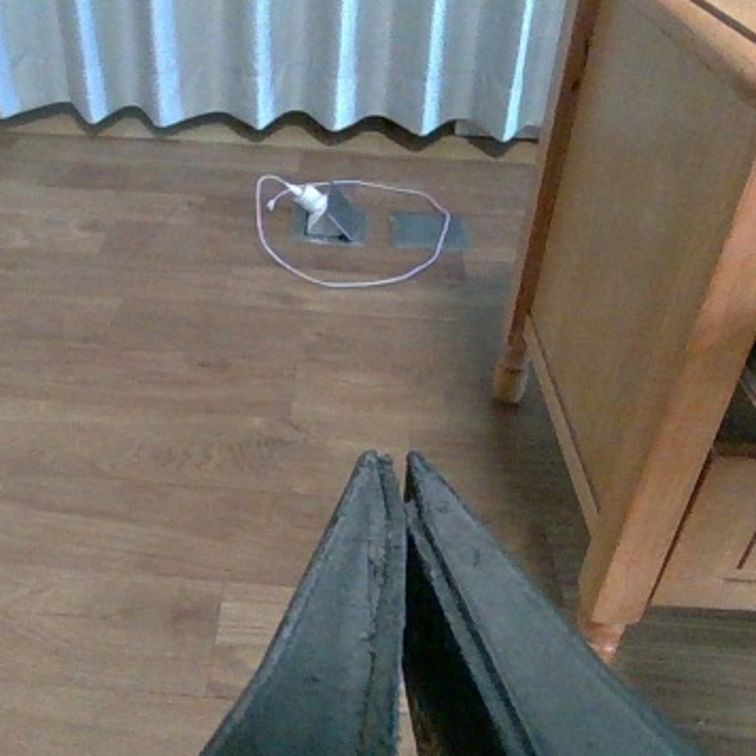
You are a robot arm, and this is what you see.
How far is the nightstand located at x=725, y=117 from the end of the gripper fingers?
0.413 m.

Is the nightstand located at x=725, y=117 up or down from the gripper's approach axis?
Down.

